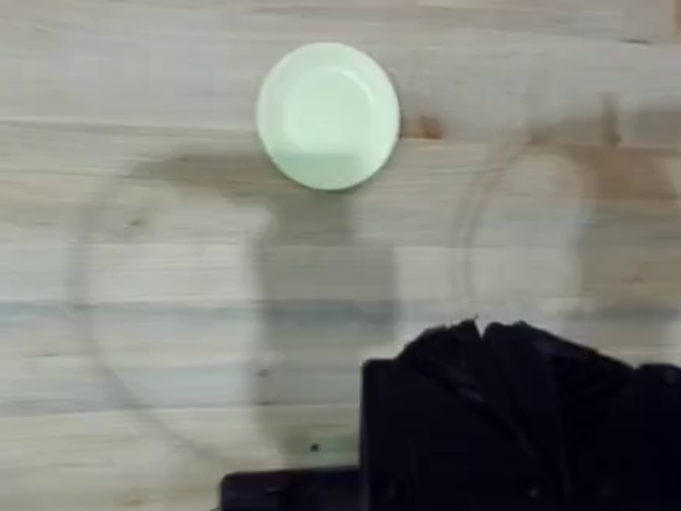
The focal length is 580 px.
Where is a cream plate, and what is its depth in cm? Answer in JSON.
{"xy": [326, 97], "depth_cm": 47.2}
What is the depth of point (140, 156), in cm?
45.8
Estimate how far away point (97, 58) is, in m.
0.443
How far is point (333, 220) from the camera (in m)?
0.489
